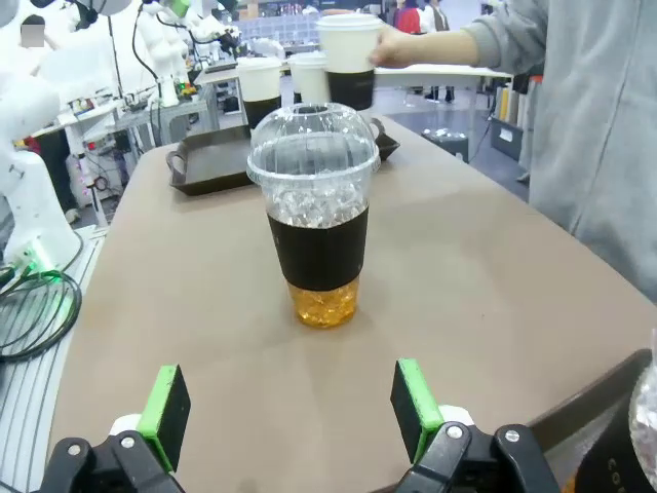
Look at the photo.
Q1. depth check: the spot at pixel (x=339, y=238) vs the dark sleeve @ (x=350, y=89), which is farther
1: the dark sleeve @ (x=350, y=89)
2: the spot at pixel (x=339, y=238)
A1. 1

Q2. Judging from the image, how far is the spot at pixel (x=353, y=296) from the dark sleeve @ (x=350, y=89)?
1: 6.4 inches
2: 13.3 inches
A2. 2

Q3. Please compute the straight-line distance between the spot at pixel (x=406, y=14) and the spot at pixel (x=34, y=420).
1: 251.3 inches
2: 469.2 inches
A3. 1

Q4. What's the distance to the spot at pixel (x=636, y=273) from the camera position?
1: 20.4 inches
2: 9.8 inches
3: 14.1 inches
A4. 3

Q5. Judging from the image, how far is the spot at pixel (x=523, y=160) from the spot at pixel (x=366, y=314)?
1: 114.0 inches
2: 69.4 inches
A5. 1

